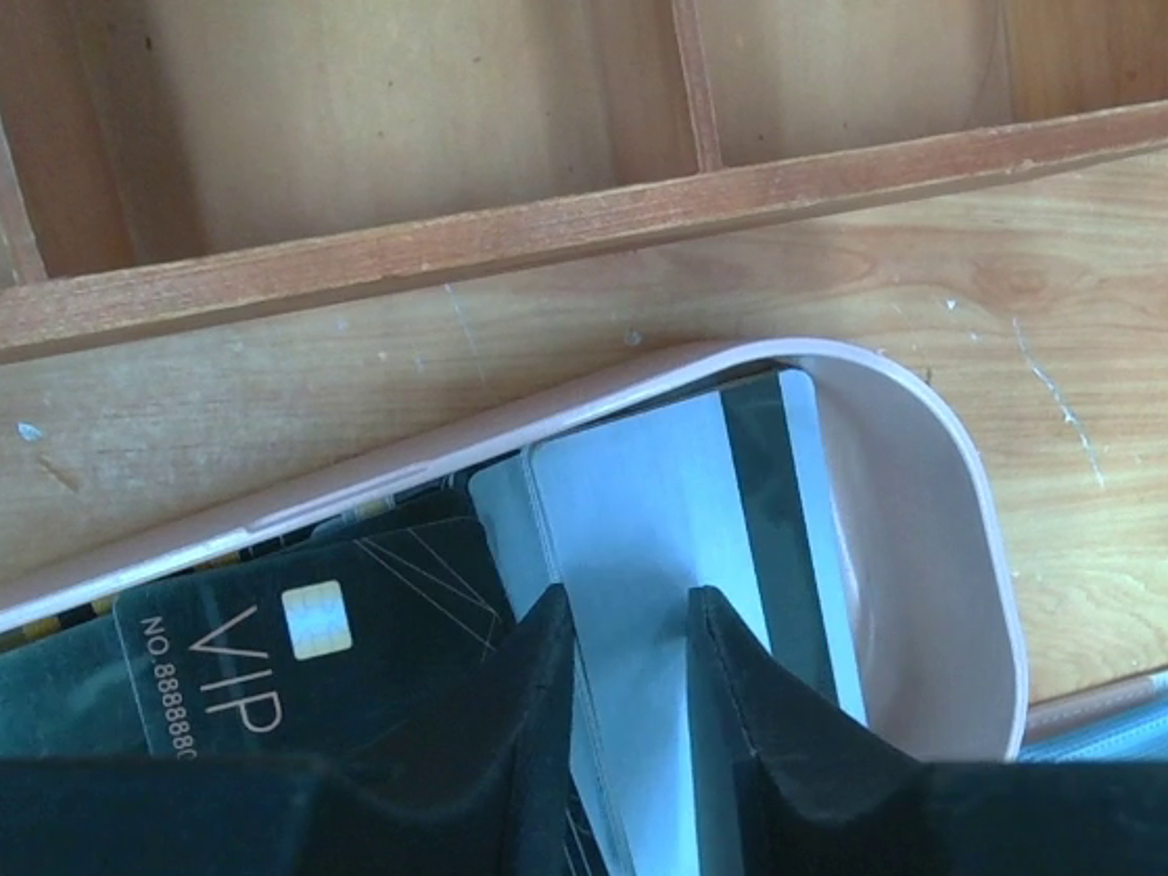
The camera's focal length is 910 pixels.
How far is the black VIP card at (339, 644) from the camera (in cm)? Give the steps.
True size ≈ 5.5 cm
Opposite edges: (137, 693), (507, 604)
Size in the image = √((507 − 137)² + (693 − 604)²) = 381 px
Depth = focal length × true size ÷ size in the image = 910 × 5.5 ÷ 381 = 13.1 cm
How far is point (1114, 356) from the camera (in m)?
0.20
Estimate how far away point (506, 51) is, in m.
0.15
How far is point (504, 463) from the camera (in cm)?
13.2
